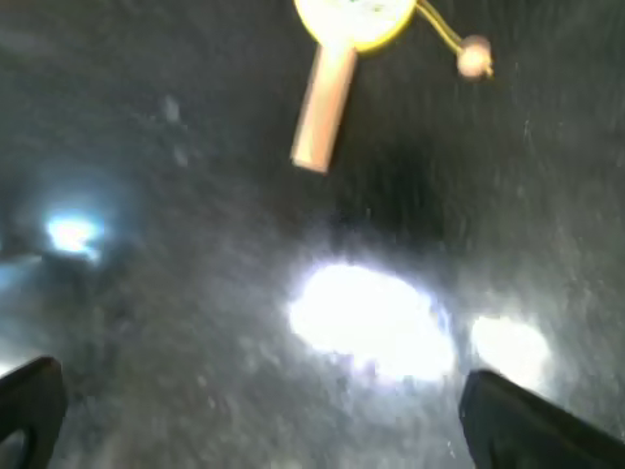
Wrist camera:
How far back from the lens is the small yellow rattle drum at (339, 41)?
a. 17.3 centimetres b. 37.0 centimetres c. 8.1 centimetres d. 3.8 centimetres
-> a
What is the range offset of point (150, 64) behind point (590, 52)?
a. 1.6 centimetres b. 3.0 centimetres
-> b
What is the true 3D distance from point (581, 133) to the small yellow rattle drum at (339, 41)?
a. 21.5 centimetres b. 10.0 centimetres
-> b
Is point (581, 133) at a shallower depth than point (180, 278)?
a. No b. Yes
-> b
